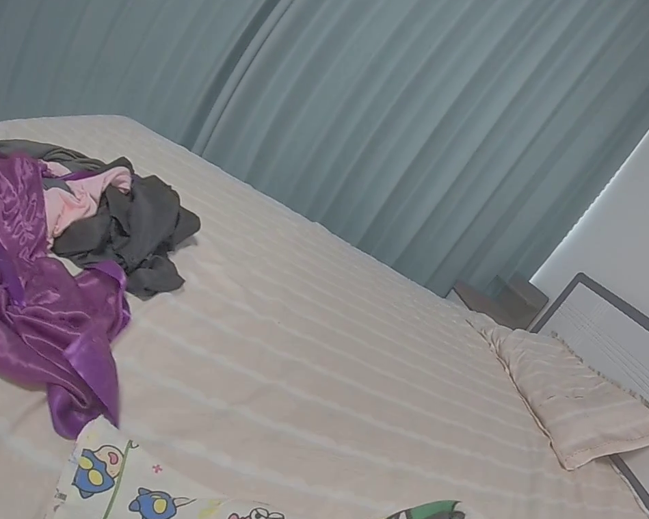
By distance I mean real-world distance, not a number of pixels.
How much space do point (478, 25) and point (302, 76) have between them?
76.6cm

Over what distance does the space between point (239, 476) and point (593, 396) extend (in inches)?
38.58

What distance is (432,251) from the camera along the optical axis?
66.52 inches

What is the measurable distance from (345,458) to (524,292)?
153.3 cm

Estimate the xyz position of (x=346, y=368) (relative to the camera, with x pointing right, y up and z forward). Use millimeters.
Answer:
(32, -185, 598)

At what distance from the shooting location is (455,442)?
1.712ft

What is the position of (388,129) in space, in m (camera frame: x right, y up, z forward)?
(0.250, 0.566, 1.521)

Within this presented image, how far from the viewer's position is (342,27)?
1.397 m

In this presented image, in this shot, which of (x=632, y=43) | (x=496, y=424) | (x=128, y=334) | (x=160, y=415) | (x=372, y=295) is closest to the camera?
(x=160, y=415)

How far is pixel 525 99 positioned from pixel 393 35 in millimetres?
648

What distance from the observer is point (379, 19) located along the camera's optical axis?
1374 mm

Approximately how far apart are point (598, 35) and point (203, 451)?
82.25 inches

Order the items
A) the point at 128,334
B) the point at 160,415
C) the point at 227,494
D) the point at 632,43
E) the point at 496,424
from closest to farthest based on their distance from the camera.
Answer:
the point at 227,494, the point at 160,415, the point at 128,334, the point at 496,424, the point at 632,43

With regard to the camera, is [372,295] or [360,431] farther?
[372,295]

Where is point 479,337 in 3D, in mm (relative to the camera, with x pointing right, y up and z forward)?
(541, -269, 1150)

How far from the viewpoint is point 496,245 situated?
5.467ft

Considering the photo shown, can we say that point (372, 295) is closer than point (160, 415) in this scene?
No

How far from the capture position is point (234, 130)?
155.3cm

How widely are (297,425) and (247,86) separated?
1.428 m

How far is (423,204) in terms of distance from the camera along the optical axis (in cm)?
161.5

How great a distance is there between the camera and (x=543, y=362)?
3.154ft

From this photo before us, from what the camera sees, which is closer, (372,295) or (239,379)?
(239,379)

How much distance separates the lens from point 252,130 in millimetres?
1553
